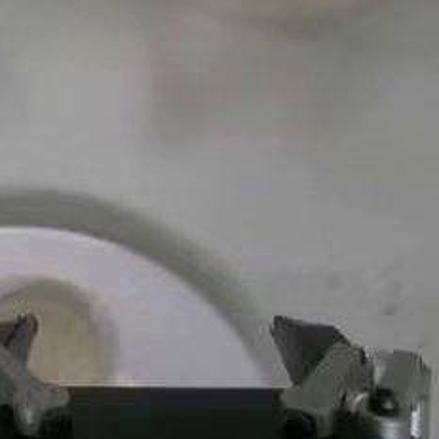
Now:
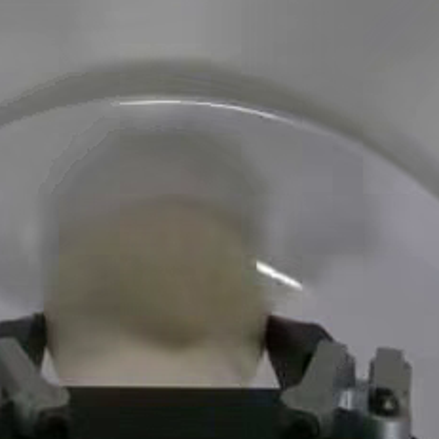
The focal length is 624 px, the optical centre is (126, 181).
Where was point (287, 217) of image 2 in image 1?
[150, 323]
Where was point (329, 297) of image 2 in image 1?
[166, 384]
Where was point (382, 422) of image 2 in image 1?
on the gripper
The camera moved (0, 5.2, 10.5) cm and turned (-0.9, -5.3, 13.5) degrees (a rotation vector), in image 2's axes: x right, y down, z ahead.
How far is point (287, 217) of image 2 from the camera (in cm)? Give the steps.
Same point in image 1: (150, 323)
Lens distortion: small
With the camera's turn undone = (150, 323) rotated by (0.9, 5.3, -13.5) degrees = (239, 298)
Disparity in y = 298 − 217 = 81 px
Pixels from centre = 298 − 181 = 117 px
Depth = (focal length × move down − pixels from centre × move ahead) ÷ disparity = (624 × 5.2 − 117 × 10.5) ÷ 81 = (3244.8 − 1228.5) ÷ 81 = 2016.3 ÷ 81 = 24.9 cm
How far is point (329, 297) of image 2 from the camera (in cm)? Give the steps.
Same point in image 1: (166, 384)
Lens distortion: small
With the camera's turn undone = (166, 384) rotated by (0.9, 5.3, -13.5) degrees = (269, 354)
Disparity in x = 269 − 329 = -60 px
Pixels from centre = 269 − 126 = 143 px
Depth = (focal length × move right − pixels from centre × move ahead) ÷ disparity = (624 × 0 − 143 × 10.5) ÷ (-60) = (0 − 1501.5) ÷ (-60) = -1501.5 ÷ (-60) = 25.0 cm
